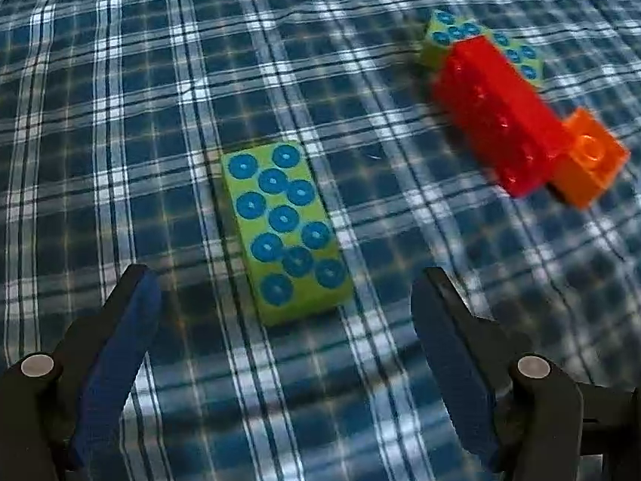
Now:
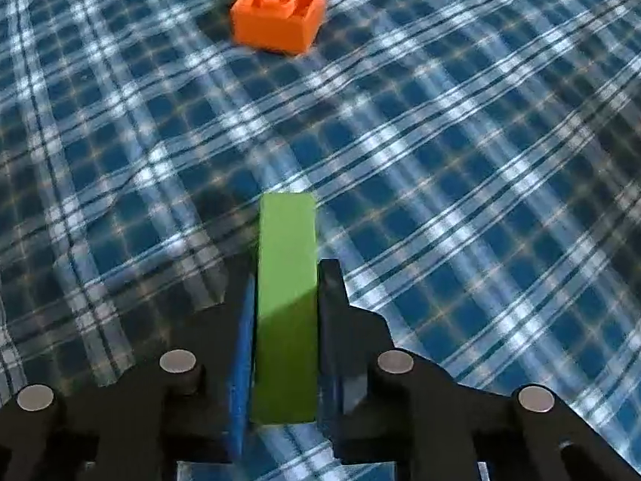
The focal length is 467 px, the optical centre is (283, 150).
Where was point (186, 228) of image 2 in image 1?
hidden
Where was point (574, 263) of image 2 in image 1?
out of view
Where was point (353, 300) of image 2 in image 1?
hidden
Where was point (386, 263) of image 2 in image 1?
hidden
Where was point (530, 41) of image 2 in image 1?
out of view
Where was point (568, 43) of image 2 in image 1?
out of view
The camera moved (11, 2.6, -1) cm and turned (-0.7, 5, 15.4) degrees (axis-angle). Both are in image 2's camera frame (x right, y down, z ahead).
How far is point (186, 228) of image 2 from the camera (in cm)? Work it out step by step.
In image 1: hidden, so can't triangulate
Estimated depth ≈ 15.1 cm
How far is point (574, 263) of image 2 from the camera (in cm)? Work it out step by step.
In image 1: out of view, so can't triangulate
Estimated depth ≈ 13.6 cm
